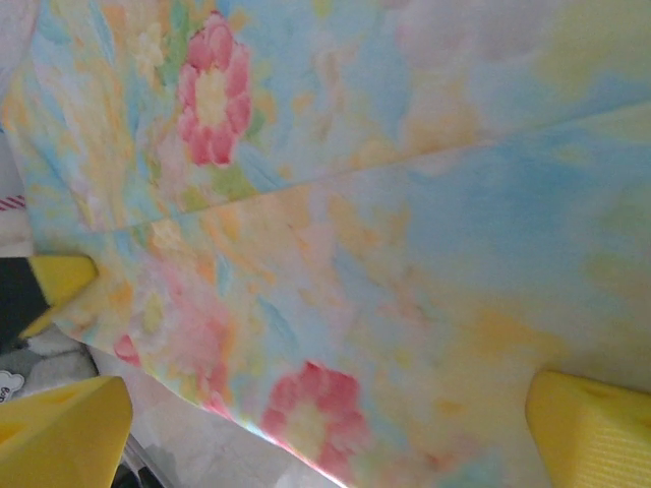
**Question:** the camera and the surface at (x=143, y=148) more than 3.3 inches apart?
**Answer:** yes

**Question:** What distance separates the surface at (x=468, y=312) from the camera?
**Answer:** 4.1 inches

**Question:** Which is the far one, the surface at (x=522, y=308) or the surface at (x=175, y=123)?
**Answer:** the surface at (x=175, y=123)

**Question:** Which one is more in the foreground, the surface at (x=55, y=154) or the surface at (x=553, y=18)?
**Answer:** the surface at (x=553, y=18)

